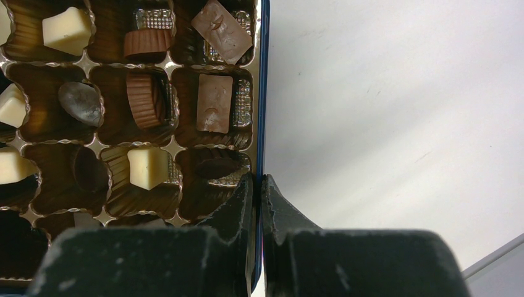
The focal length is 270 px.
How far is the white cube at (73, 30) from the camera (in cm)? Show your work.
Real span ≈ 2.6 cm
Opposite edges: (43, 21), (90, 36)
Span in pixels = √((90 - 43)² + (36 - 21)²) = 49 px
Distance from the camera = focal length · real span / span in pixels = 270 · 2.6 / 49 = 14.3 cm
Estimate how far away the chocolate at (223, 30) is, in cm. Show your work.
Real span ≈ 2.2 cm
Opposite edges: (210, 43), (235, 20)
Span in pixels = √((235 - 210)² + (43 - 20)²) = 34 px
Distance from the camera = focal length · real span / span in pixels = 270 · 2.2 / 34 = 17.5 cm
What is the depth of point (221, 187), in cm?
20.3
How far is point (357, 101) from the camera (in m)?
0.252
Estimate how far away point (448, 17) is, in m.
0.252
